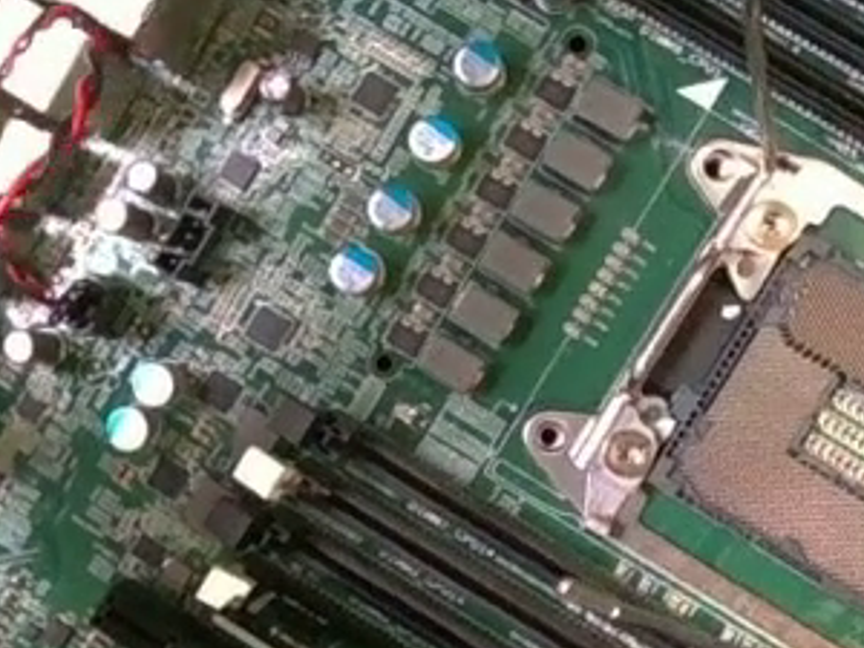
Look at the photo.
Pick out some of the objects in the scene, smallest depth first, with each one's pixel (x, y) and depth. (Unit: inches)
- cylindrical capacitor: [479, 67], 7.6 in
- cylindrical capacitor: [280, 87], 7.7 in
- cylindrical capacitor: [436, 142], 7.7 in
- cylindrical capacitor: [393, 205], 7.7 in
- cylindrical capacitor: [355, 269], 7.8 in
- cylindrical capacitor: [24, 347], 7.9 in
- cylindrical capacitor: [128, 430], 8.0 in

